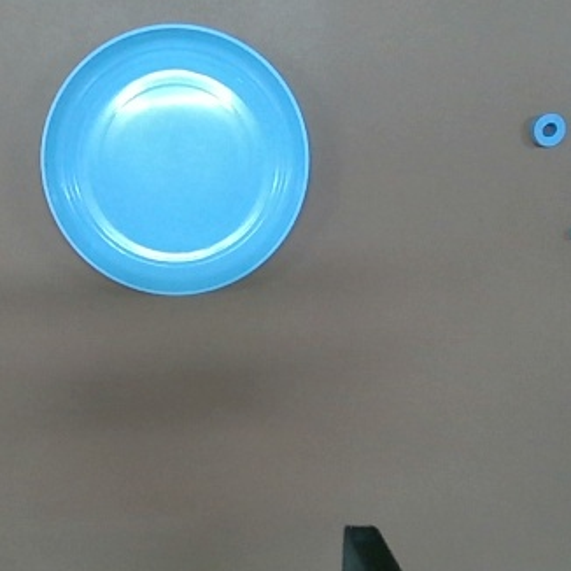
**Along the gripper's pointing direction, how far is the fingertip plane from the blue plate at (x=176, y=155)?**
Around 14.4 in

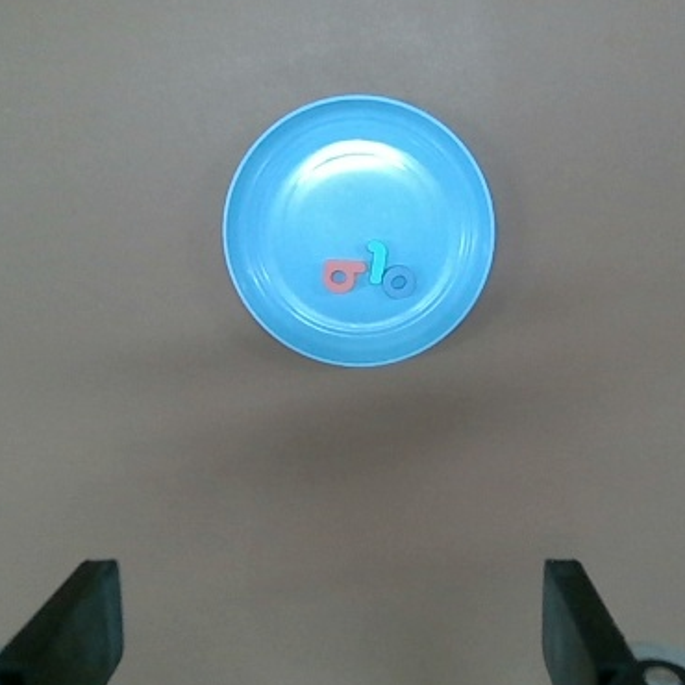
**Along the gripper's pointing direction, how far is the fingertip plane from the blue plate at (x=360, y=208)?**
Around 15.1 in

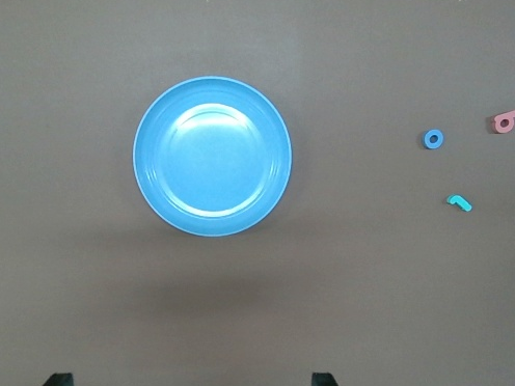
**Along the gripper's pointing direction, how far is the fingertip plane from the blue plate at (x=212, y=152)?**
Around 14.4 in

